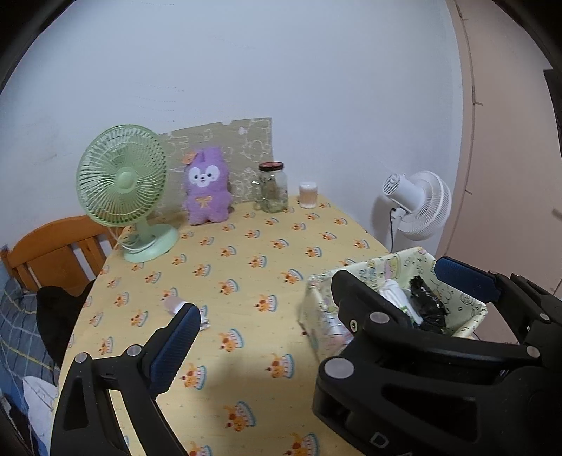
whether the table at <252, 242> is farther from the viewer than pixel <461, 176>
no
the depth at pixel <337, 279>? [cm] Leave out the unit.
10.4
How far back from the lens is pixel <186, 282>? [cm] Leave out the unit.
39.2
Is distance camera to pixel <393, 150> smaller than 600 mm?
no
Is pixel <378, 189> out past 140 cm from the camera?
no
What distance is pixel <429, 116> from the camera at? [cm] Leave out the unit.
71.1
